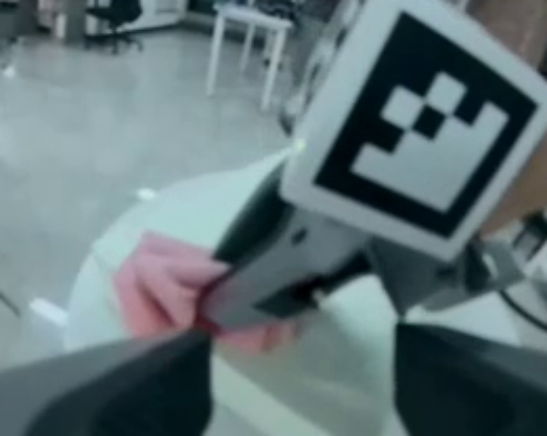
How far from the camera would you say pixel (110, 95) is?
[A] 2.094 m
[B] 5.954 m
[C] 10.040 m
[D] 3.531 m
[A]
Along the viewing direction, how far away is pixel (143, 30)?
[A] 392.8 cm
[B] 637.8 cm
[A]
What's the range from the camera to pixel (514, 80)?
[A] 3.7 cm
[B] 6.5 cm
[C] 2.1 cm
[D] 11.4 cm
[B]
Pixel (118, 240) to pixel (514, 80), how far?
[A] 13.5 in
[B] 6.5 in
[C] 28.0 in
[A]
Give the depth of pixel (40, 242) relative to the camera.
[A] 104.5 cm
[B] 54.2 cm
[A]
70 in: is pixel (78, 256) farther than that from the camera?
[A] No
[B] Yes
[A]
